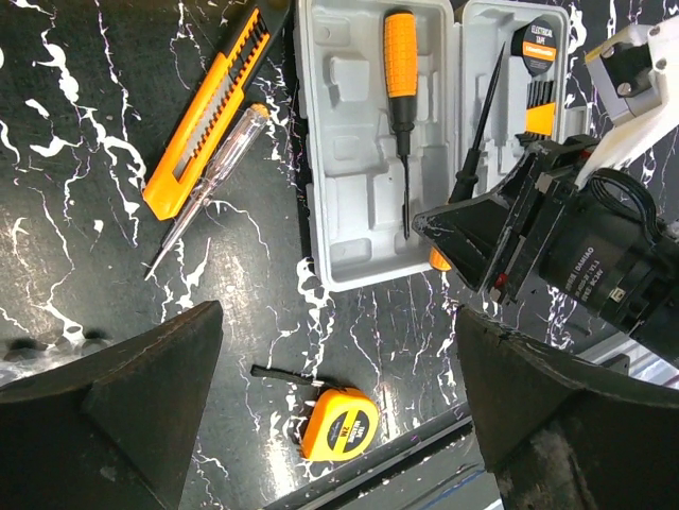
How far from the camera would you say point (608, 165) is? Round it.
0.21 m
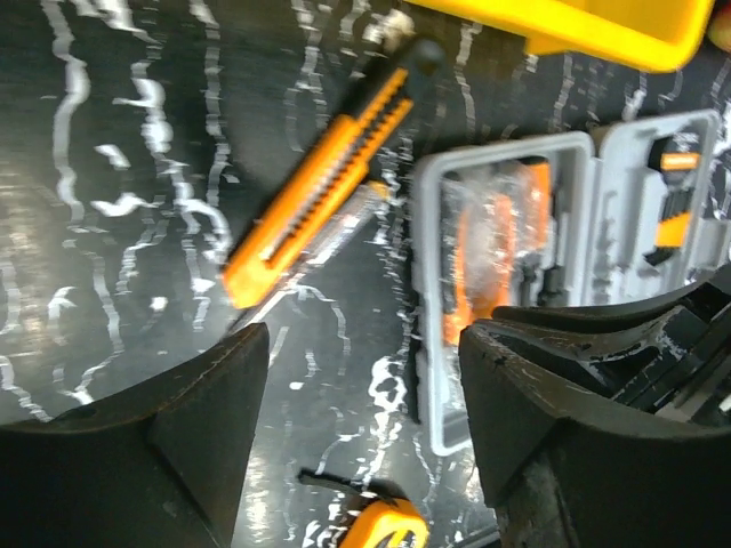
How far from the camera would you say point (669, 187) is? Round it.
0.32 m
